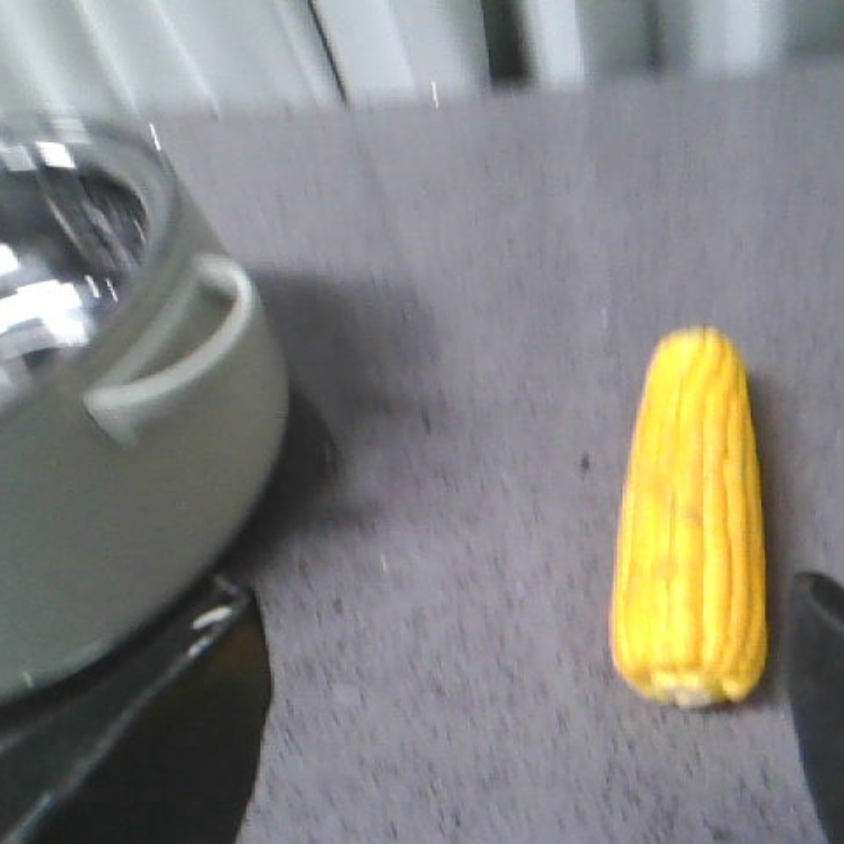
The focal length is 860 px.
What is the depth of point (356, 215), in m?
0.53
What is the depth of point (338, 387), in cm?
43.4
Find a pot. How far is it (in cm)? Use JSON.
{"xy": [120, 378], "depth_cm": 27.8}
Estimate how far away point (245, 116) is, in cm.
64.9
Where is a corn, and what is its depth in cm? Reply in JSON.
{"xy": [686, 605], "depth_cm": 27.5}
